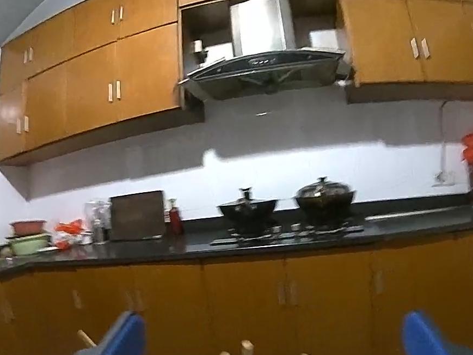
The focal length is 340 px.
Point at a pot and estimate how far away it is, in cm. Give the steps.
Position in the image: (324, 202)
Edge pixels: (296, 194), (350, 212)
Span in pixels = √((350 - 296)² + (212 - 194)²) = 57 px
Physical span ≈ 29.4 cm
Depth = focal length × physical span / span in pixels = 340 × 29.4 / 57 = 175.4 cm
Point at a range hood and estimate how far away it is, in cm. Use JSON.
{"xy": [266, 62], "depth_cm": 154.0}
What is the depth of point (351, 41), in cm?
155.4
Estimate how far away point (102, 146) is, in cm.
214.8
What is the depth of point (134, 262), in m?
1.56
